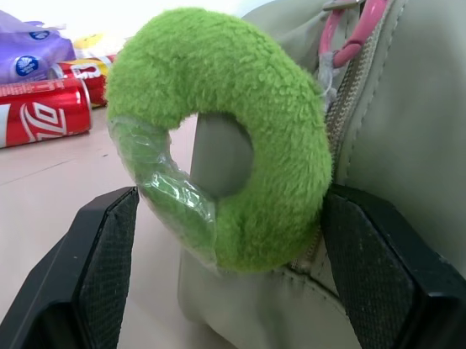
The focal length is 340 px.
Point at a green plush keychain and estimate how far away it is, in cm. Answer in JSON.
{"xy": [264, 144], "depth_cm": 8.9}
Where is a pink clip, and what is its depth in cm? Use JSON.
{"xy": [357, 18], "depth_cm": 8.9}
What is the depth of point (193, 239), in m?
0.101
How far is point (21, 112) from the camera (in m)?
0.289
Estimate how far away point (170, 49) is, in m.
0.089
